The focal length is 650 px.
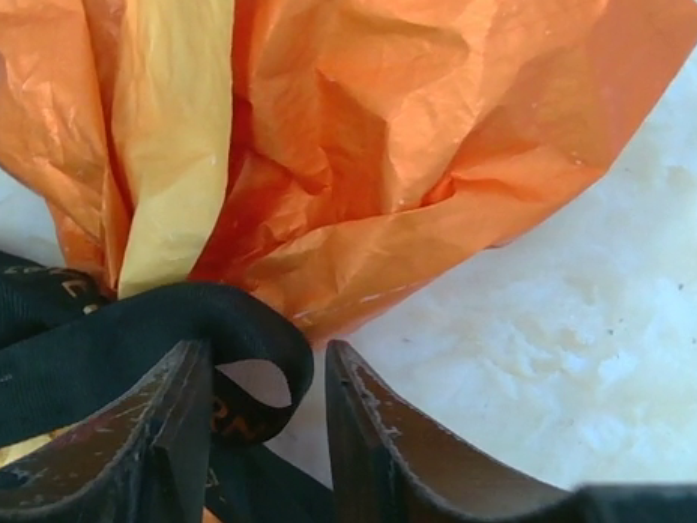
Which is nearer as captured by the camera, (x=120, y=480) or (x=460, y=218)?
(x=120, y=480)

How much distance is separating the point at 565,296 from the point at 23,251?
0.628 ft

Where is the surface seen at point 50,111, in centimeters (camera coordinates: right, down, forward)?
(-7.7, -3.8, 15.9)

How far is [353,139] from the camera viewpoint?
6.05 inches

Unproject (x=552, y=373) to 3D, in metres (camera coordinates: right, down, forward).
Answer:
(0.066, 0.037, 0.219)

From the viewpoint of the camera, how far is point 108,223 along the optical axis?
0.524 feet

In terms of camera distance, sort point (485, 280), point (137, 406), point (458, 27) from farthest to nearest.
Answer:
1. point (485, 280)
2. point (458, 27)
3. point (137, 406)

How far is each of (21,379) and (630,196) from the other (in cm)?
20.1

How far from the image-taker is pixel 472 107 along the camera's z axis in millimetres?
136

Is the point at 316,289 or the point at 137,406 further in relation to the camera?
the point at 316,289

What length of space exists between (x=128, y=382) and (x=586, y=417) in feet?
0.479

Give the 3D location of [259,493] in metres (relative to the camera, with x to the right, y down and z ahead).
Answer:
(-0.024, 0.062, 0.170)

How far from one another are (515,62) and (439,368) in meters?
0.114

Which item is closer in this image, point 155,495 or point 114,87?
point 155,495

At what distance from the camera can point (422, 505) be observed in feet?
0.209

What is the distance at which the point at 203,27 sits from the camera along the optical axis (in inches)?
5.68

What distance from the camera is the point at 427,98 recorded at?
0.138 meters

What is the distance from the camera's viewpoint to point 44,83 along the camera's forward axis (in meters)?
0.159

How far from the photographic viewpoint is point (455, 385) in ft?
0.715

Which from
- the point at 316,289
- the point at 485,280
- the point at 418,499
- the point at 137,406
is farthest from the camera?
the point at 485,280

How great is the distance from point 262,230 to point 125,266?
3.6 centimetres

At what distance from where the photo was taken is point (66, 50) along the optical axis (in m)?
0.162

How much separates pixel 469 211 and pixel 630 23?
0.171ft
